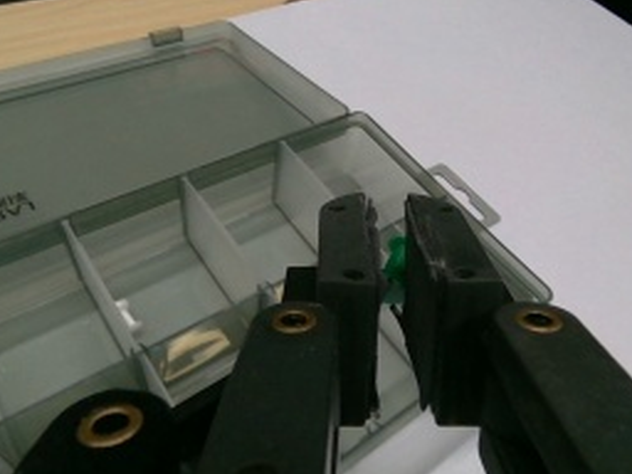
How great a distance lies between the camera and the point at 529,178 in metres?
0.31

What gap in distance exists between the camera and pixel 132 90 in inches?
11.92

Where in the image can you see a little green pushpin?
(396, 257)

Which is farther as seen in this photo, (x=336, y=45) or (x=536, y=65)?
(x=536, y=65)

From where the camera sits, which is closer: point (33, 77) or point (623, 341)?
point (623, 341)

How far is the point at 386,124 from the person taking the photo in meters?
0.32

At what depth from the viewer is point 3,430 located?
6.17 inches

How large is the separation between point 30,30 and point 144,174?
0.17 meters

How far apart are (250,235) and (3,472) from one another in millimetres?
137

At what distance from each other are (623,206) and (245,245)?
0.746 ft

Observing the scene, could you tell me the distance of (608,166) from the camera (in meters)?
0.33

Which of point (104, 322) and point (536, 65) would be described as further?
point (536, 65)

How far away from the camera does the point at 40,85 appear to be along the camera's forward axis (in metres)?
0.30

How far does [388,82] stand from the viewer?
1.142 feet

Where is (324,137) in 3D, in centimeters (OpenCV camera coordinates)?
(0.5, -4.9, 26.5)

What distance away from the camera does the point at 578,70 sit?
0.40 m

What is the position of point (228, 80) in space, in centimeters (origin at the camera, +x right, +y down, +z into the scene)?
(-5.1, -9.2, 31.8)

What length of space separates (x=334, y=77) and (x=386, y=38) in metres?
0.07
